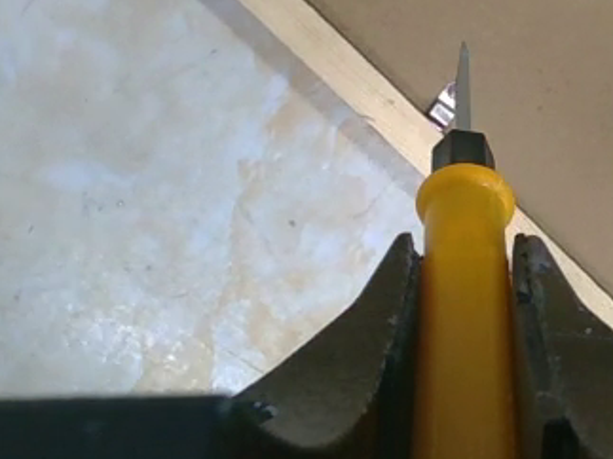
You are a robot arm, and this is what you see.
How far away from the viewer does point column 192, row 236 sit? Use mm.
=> 296 mm
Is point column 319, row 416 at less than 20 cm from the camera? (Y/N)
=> Y
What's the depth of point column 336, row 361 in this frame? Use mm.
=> 95 mm
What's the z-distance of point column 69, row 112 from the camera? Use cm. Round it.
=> 28 cm
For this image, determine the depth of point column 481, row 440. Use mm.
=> 101 mm
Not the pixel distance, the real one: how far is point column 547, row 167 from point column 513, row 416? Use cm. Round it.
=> 20 cm
